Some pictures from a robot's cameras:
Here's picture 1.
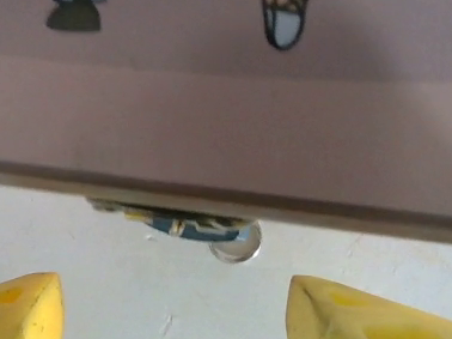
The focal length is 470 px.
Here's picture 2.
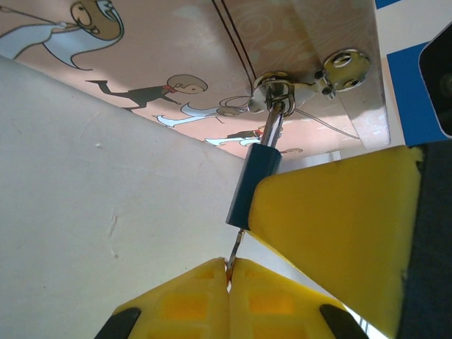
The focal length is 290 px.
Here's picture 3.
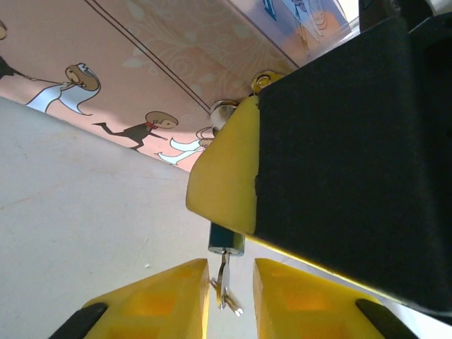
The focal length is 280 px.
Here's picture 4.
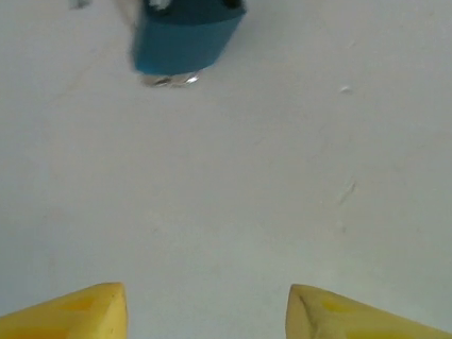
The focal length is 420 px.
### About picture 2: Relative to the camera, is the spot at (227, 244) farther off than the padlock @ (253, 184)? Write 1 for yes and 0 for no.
1

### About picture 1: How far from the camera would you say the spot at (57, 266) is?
About 144 millimeters.

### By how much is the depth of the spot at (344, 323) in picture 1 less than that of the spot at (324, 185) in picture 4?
39 millimeters.

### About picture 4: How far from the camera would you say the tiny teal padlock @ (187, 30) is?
About 96 millimeters.

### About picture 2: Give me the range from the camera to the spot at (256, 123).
About 126 millimeters.

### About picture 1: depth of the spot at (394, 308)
About 81 millimeters.

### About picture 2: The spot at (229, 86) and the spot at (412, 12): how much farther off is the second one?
About 532 millimeters.

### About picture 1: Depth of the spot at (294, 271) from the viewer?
About 141 millimeters.

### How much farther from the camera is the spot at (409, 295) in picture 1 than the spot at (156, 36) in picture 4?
43 millimeters.

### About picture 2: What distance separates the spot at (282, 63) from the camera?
About 78 millimeters.

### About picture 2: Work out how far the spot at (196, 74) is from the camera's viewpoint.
About 84 millimeters.

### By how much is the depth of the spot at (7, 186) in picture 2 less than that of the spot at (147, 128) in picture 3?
47 millimeters.

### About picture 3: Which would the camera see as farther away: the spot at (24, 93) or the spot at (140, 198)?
The spot at (140, 198).

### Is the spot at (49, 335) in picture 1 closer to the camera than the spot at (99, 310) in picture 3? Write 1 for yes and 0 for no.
0

